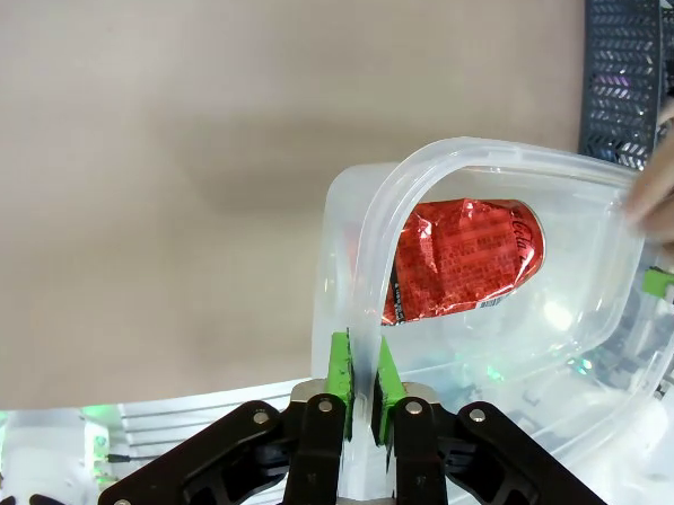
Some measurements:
Depth-wise, how much farther is the spot at pixel column 623, row 160 than the spot at pixel column 299, row 50 in cm? Return JSON.
=> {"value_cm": 11.8}
Along the camera's viewing axis, how much farther is the spot at pixel column 193, row 288 than the spot at pixel column 267, row 21 in cm? Return JSON.
=> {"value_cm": 5.2}
Tell me how far into the scene the spot at pixel column 222, row 18 sits, measured from the camera. In cm, please. Return JSON.
=> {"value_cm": 27.7}
